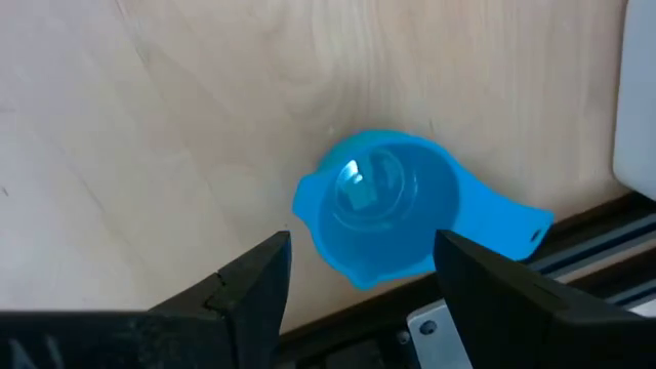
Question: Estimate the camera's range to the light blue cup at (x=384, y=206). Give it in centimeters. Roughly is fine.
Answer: approximately 16 centimeters

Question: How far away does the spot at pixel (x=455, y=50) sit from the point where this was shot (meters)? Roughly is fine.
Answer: approximately 0.15 meters

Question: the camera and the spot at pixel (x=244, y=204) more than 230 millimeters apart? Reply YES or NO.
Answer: NO

